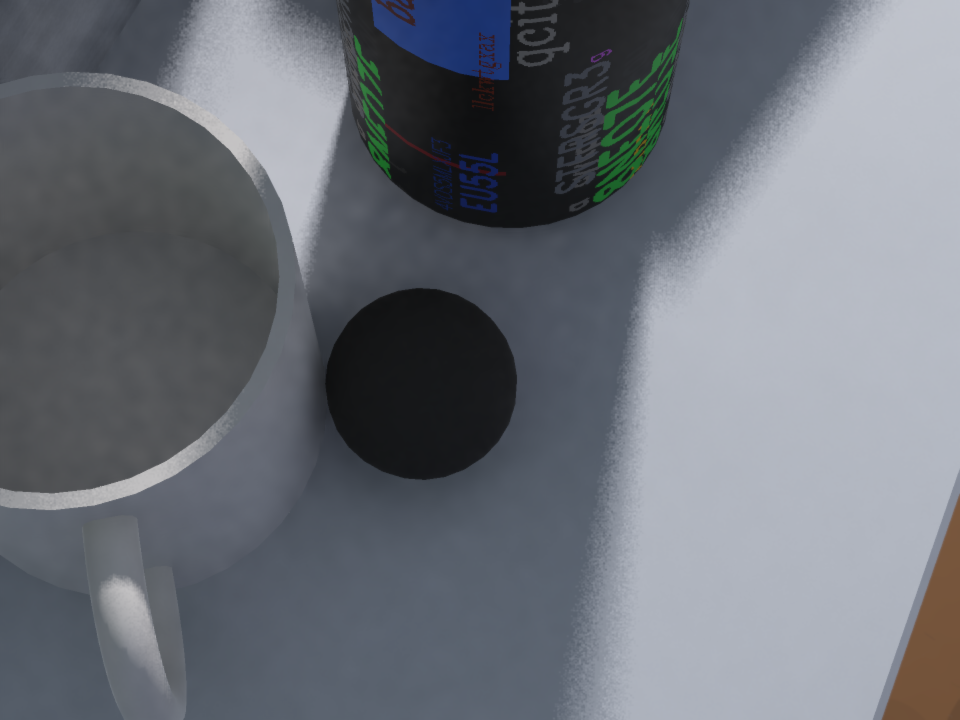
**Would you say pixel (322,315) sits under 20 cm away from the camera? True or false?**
False

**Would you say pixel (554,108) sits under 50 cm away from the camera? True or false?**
True

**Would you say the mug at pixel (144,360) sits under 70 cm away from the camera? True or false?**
True

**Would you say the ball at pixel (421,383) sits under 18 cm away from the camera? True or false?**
False

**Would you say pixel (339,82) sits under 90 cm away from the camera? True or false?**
True

